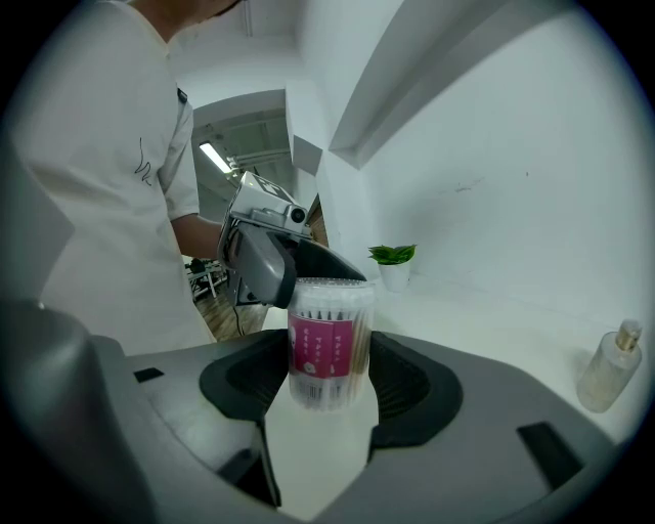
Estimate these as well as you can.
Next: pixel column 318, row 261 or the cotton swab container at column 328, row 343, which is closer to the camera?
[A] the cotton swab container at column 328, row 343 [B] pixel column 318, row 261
[A] the cotton swab container at column 328, row 343
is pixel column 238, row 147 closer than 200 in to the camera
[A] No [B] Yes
[B] Yes
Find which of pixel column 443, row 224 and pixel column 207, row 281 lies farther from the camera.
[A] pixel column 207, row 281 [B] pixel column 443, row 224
[A] pixel column 207, row 281
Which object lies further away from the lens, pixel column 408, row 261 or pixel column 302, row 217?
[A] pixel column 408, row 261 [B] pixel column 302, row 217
[A] pixel column 408, row 261
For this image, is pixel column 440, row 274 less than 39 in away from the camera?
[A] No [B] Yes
[B] Yes
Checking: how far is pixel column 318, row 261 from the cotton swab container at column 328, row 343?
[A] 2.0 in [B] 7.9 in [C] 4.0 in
[C] 4.0 in
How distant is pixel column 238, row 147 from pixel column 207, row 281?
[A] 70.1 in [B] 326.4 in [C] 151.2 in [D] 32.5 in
[C] 151.2 in
